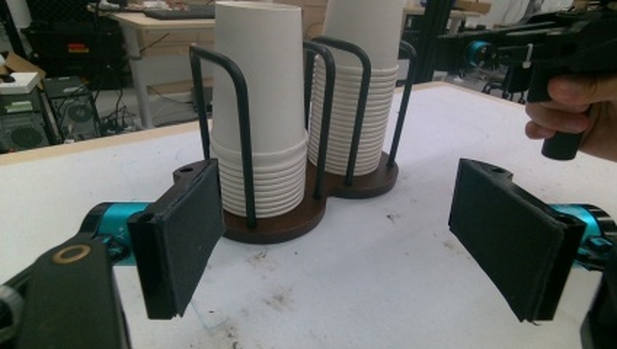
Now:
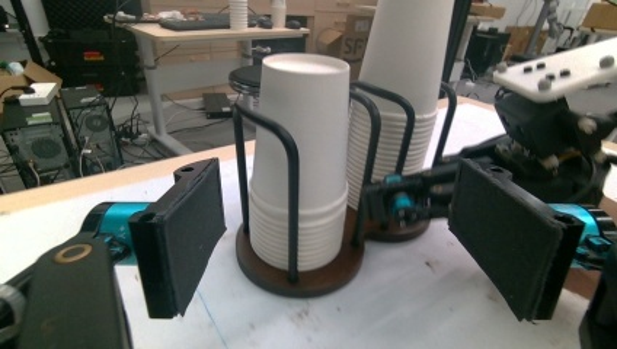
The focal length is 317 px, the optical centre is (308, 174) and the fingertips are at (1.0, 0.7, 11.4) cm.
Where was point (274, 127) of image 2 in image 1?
[223, 61]
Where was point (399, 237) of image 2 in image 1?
[363, 194]
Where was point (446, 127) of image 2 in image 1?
[408, 84]
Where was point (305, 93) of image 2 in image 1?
[256, 30]
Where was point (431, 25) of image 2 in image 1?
out of view
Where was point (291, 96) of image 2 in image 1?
[242, 34]
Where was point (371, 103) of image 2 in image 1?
[327, 52]
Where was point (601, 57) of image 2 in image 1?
out of view
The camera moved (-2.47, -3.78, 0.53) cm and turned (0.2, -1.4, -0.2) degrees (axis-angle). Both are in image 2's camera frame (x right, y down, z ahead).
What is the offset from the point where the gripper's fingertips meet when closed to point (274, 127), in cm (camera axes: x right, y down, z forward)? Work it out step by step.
Same point in image 1: (223, 61)
Lens distortion: small
Corrected for the turn = (223, 61) rotated by (-0.2, 1.4, 0.2) degrees = (232, 63)
Disparity in y = 63 - 127 = -64 px
Pixels from centre = 63 - 174 = -111 px
Depth = (focal length * move down - pixels from centre * move ahead) / disparity = (317 * (-3.78) - (-111) * 0.53) / (-64) = (-1198.26 - (-58.83)) / (-64) = -1139.43 / (-64) = 17.8 cm
Right of the camera = (x - centre x) * depth / focal length = (274 - 308) * 17.8 / 317 = -1.9 cm
Down from the camera = (y - centre y) * depth / focal length = (127 - 174) * 17.8 / 317 = -2.6 cm
Offset = (right, down, depth) - fingertips = (-1.9, -2.6, 17.8) - (1.0, 0.7, 11.4) = (-2.9, -3.3, 6.4) cm
Would the fingertips close on that exact spot? no
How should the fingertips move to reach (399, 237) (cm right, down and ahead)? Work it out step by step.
Same point in image 1: (363, 194)
Lens distortion: small
Corrected for the turn = (363, 194) rotated by (-0.2, 1.4, 0.2) degrees = (371, 195)
Disparity in y = 195 - 237 = -42 px
Pixels from centre = 195 - 174 = 21 px
Depth = (focal length * move down - pixels from centre * move ahead) / disparity = (317 * (-3.78) - 21 * 0.53) / (-42) = (-1198.26 - 11.13) / (-42) = -1209.39 / (-42) = 28.8 cm
Right of the camera = (x - centre x) * depth / focal length = (399 - 308) * 28.8 / 317 = 8.3 cm
Down from the camera = (y - centre y) * depth / focal length = (237 - 174) * 28.8 / 317 = 5.7 cm
Offset = (right, down, depth) - fingertips = (8.3, 5.7, 28.8) - (1.0, 0.7, 11.4) = (7.3, 5.0, 17.4) cm
Would the fingertips close on that exact spot? no
